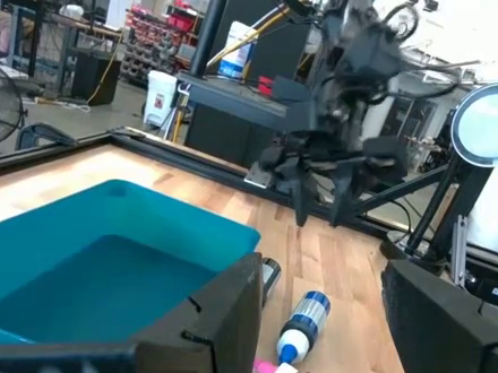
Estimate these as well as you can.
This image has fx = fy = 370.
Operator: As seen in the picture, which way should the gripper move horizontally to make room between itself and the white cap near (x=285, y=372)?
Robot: Right
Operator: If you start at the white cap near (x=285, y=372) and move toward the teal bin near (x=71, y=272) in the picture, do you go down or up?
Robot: Up
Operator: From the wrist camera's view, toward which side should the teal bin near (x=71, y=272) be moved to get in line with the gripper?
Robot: Right
